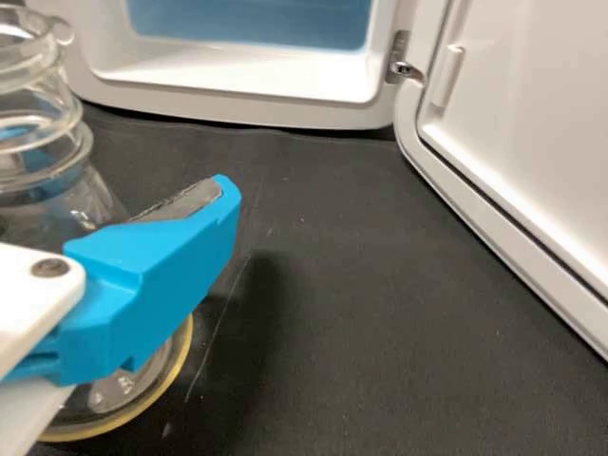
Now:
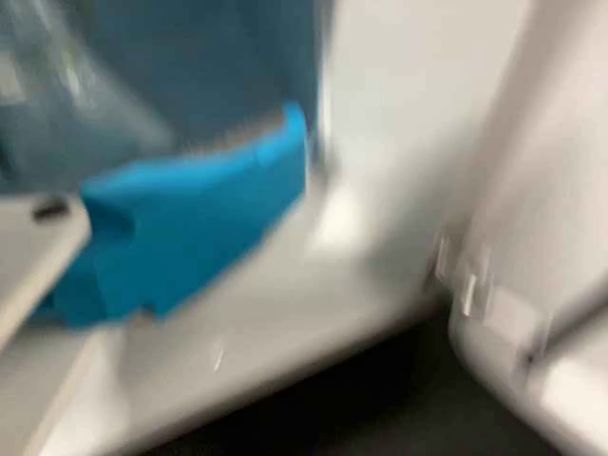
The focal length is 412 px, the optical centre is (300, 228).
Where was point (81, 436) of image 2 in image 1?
[213, 75]
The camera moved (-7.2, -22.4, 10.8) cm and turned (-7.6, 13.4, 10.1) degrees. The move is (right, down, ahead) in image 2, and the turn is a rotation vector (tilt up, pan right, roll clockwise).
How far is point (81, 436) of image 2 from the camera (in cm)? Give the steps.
In image 1: (213, 75)
Lens distortion: small
Corrected for the turn = (213, 75) rotated by (7.6, -13.4, -10.1) degrees = (60, 21)
Parallax in y = 21 − 436 = -415 px
Pixels from centre = 21 − 228 = -207 px
Depth = (focal length × move down − pixels from centre × move ahead) ÷ parallax = (412 × (-22.4) − (-207) × 10.8) ÷ (-415) = (-9228.8 − (-2235.6)) ÷ (-415) = -6993.2 ÷ (-415) = 16.9 cm
